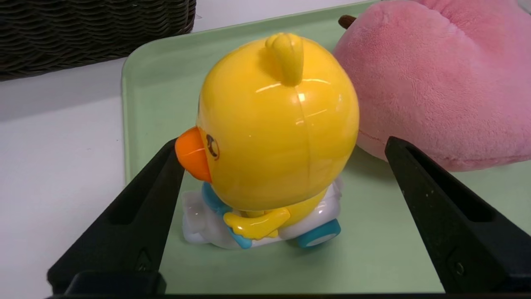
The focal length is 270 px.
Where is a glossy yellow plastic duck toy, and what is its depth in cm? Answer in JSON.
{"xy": [266, 148], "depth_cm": 7.0}
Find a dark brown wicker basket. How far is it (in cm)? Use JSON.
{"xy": [61, 34], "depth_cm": 20.7}
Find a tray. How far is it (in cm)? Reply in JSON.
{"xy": [373, 261], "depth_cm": 15.4}
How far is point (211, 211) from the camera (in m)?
0.125
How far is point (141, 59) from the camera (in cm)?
23.1
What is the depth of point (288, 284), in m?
0.148
